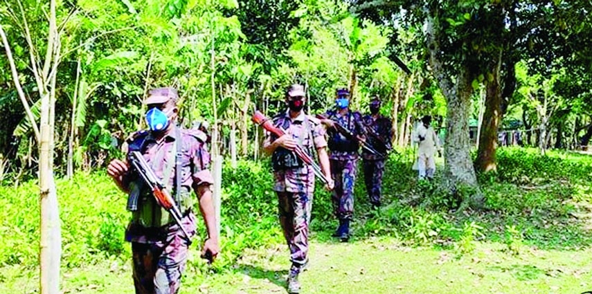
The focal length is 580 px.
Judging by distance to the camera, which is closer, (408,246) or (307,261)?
(307,261)

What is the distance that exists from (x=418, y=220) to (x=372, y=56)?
9.83m

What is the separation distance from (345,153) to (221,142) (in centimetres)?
1403

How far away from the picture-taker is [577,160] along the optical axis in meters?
21.2

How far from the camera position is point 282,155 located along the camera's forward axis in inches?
209

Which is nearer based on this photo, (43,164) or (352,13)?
(43,164)

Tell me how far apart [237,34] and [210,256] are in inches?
243

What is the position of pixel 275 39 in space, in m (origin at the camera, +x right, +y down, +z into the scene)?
(-0.42, -2.21, 11.80)

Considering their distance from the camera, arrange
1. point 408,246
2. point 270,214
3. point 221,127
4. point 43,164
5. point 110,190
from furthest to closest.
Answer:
1. point 221,127
2. point 110,190
3. point 270,214
4. point 408,246
5. point 43,164

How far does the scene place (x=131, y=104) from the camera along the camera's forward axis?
14.2 meters

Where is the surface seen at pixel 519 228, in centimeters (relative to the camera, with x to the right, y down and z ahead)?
(303, 111, 784)

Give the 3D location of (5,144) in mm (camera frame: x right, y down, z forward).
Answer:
(-7037, -67, 14016)

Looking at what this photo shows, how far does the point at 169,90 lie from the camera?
3527 mm

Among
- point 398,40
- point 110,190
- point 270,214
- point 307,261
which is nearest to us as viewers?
point 307,261

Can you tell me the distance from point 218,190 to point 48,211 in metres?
2.55

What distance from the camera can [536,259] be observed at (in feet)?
20.7

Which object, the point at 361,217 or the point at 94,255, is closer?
the point at 94,255

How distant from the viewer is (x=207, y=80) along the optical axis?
12.8m

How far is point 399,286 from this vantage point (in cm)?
544

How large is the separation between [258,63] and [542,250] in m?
6.81

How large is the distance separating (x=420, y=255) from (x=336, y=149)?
66.2 inches

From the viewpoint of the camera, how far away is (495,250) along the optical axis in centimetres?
654

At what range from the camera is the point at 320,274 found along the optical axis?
5852 mm
